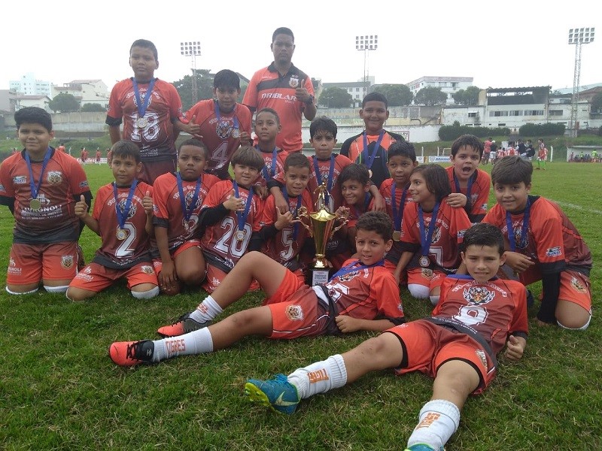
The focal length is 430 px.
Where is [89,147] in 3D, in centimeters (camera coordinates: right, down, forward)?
(-2450, -904, 4997)

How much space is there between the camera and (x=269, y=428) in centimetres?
214

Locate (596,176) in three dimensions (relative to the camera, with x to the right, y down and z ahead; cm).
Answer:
(1220, -204, 1778)

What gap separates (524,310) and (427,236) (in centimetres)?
131

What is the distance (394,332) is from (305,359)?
61cm

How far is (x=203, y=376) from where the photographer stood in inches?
100

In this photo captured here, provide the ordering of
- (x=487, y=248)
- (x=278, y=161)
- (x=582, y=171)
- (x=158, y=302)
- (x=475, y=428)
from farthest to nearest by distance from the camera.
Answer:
1. (x=582, y=171)
2. (x=278, y=161)
3. (x=158, y=302)
4. (x=487, y=248)
5. (x=475, y=428)

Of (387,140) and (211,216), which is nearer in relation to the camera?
(211,216)

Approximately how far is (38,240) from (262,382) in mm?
3464

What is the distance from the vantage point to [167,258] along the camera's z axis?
4160 mm

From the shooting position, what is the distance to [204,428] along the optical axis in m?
2.12

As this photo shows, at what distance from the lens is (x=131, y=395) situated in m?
2.39

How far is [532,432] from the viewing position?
214 cm

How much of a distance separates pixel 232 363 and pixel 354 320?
36.0 inches

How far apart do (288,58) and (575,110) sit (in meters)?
53.1

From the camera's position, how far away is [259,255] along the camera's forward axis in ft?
10.5

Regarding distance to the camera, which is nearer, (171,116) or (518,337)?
(518,337)

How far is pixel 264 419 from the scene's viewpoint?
2191 mm

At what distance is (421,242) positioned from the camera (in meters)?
4.11

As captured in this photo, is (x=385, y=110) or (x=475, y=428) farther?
(x=385, y=110)

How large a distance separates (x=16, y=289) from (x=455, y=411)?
411 cm

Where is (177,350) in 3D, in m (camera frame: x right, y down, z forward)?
(-0.79, 0.80, 2.76)

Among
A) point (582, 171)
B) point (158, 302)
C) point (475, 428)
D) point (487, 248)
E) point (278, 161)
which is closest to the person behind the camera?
point (475, 428)
